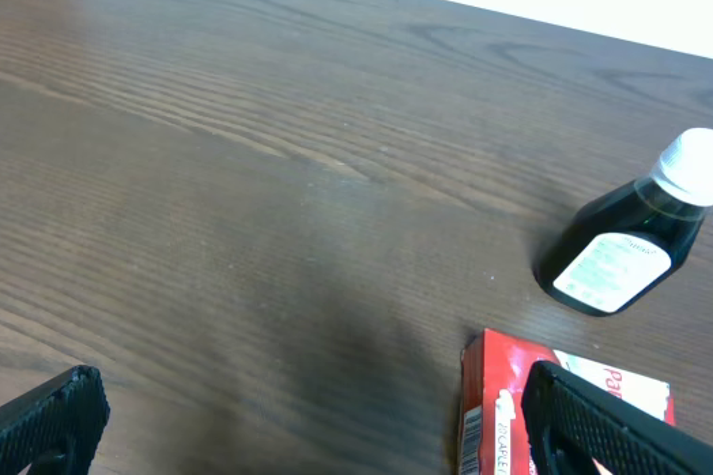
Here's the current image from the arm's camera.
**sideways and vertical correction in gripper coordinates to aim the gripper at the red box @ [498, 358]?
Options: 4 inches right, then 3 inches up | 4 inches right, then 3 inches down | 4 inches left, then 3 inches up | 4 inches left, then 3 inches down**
4 inches right, then 3 inches down

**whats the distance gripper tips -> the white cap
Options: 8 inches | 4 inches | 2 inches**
8 inches

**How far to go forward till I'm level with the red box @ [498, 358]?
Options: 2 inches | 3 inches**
3 inches

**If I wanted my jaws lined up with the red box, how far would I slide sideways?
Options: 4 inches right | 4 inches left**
4 inches right

